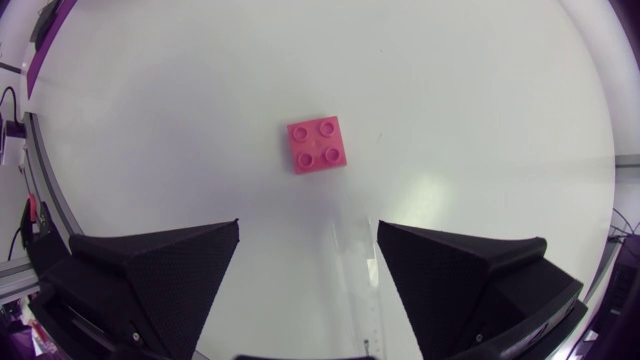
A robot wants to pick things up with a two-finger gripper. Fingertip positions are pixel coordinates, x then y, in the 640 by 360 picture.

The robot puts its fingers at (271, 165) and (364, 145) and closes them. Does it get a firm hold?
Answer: Yes

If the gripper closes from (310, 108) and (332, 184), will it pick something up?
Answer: Yes

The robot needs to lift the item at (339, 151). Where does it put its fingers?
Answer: [[276, 154], [356, 139]]

